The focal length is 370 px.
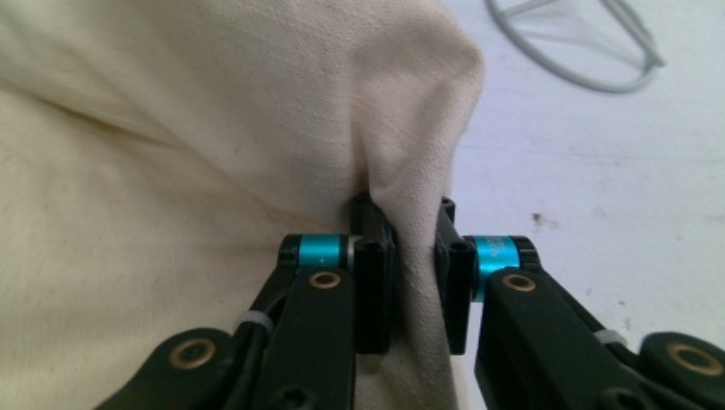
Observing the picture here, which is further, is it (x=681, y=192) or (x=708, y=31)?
(x=708, y=31)

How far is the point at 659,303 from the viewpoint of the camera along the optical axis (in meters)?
0.174

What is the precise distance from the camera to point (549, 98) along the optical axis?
22.6 centimetres

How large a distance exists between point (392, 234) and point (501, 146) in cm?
13.1

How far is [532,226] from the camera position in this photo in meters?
0.178

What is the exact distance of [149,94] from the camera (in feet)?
0.446

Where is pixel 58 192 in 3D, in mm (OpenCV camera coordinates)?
(-106, -4, 128)

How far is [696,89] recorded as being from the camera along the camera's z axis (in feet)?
0.888

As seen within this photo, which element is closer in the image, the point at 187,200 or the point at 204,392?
the point at 204,392

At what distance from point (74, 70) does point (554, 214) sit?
21.6 centimetres

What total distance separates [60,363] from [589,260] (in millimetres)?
204

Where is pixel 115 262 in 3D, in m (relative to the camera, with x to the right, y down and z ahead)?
(-0.081, 0.019, 0.120)

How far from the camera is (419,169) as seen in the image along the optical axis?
9.6cm

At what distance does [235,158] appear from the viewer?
136mm

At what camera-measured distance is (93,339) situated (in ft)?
0.338

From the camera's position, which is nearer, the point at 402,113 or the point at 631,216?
the point at 402,113

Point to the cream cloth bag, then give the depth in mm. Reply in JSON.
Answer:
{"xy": [214, 146], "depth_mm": 137}

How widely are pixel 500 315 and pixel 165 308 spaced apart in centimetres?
10.2
